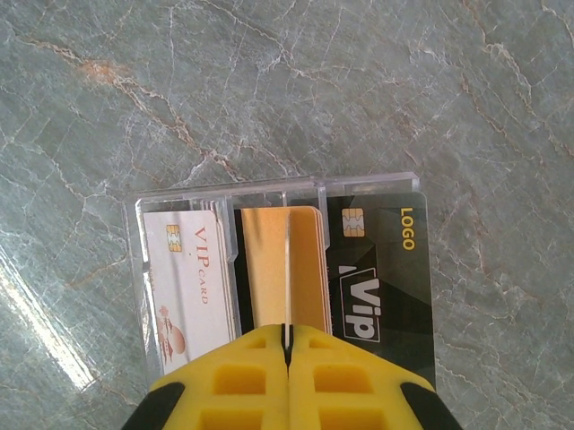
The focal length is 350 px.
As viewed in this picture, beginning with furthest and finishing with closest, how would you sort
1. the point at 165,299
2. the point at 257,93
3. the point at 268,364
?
1. the point at 257,93
2. the point at 165,299
3. the point at 268,364

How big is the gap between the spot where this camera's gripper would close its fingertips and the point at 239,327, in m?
0.048

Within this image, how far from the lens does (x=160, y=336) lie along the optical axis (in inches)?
6.31

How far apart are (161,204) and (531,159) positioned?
0.675ft

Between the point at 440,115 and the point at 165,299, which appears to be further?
the point at 440,115

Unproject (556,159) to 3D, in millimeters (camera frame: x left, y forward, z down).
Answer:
(-158, 206, -31)

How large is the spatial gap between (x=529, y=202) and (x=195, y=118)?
0.194 meters

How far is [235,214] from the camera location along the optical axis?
0.134m

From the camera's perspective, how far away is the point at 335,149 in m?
0.183

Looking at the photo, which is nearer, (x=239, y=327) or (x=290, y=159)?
(x=239, y=327)

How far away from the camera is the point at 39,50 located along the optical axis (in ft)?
0.513

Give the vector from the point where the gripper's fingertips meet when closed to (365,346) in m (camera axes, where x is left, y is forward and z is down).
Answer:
(-0.029, 0.044, 0.018)

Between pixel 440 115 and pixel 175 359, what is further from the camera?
pixel 440 115

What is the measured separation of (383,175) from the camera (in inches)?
7.40

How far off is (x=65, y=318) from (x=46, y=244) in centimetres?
3.7

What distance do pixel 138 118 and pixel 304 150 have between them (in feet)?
0.268

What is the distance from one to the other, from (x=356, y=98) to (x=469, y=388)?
0.182 meters

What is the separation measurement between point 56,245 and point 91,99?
0.070 m

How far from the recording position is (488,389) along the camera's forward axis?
210 millimetres

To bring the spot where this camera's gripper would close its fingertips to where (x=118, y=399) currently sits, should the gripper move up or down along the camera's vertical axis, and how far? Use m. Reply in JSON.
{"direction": "down", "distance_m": 0.059}

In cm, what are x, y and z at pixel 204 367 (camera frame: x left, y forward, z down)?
(1.7, 6.9, 3.1)

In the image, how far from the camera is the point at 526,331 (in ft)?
0.693

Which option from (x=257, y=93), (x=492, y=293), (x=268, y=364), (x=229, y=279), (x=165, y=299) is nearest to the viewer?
(x=268, y=364)

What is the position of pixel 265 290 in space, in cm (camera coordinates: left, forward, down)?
(1.0, 13.4, 3.0)

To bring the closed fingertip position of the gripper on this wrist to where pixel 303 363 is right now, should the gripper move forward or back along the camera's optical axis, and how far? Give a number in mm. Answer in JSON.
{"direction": "back", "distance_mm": 23}

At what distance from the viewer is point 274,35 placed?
17.3 centimetres

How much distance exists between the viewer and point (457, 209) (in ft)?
0.647
